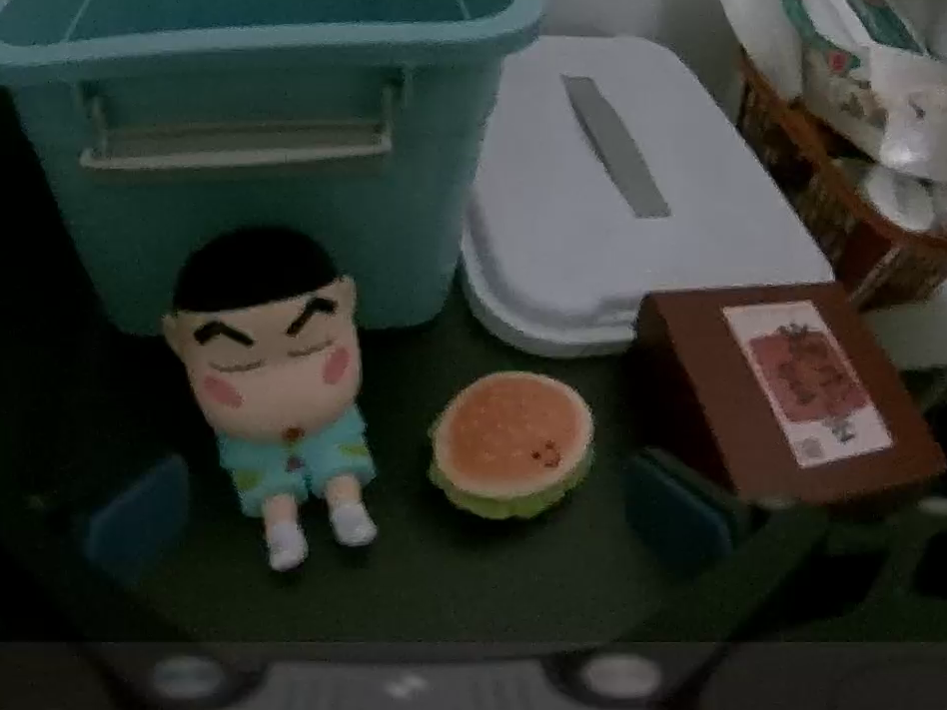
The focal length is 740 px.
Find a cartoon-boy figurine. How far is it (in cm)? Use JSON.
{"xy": [276, 378], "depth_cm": 22.1}
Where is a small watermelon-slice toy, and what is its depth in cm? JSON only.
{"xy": [511, 443], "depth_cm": 24.8}
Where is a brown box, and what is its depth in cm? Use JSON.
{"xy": [781, 389], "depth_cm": 25.4}
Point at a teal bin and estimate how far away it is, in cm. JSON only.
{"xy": [252, 59], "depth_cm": 19.8}
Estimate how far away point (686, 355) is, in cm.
26.4
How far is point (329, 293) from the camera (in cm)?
22.9
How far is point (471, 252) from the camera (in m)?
0.338
